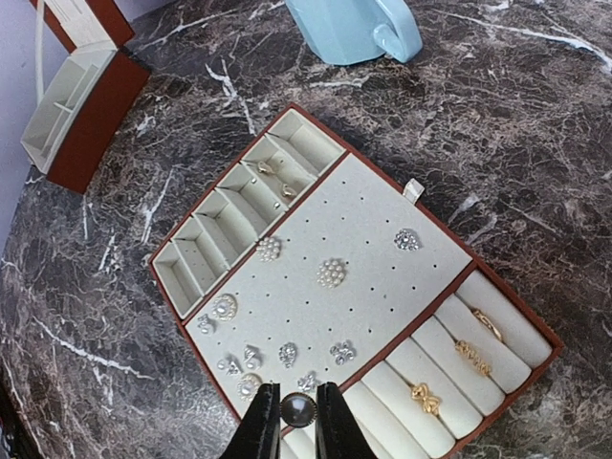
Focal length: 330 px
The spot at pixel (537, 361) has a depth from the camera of 11.2 centimeters.
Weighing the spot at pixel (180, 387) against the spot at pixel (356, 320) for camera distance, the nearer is the spot at pixel (356, 320).
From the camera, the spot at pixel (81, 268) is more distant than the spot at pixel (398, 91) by 10.2 centimeters.
